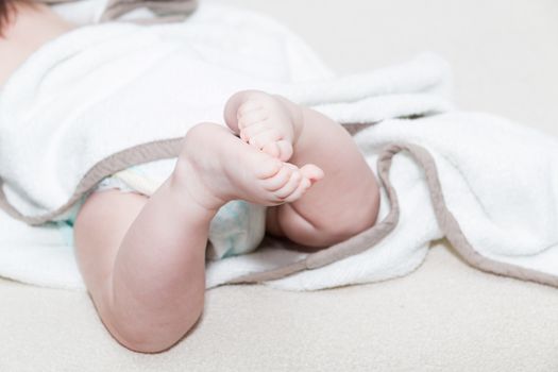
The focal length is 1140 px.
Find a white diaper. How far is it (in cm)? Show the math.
Position in the image: (224, 224)
Endpoints: (105, 178), (263, 237)
Size in pixels = √((263 - 105)² + (237 - 178)²) = 169 px
Physical size ≈ 12.0 cm
Distance = focal length · physical size / size in pixels = 1140 · 12.0 / 169 = 80.9 cm
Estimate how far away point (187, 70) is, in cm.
87.2
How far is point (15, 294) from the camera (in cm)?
83.0
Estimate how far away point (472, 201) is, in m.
0.843
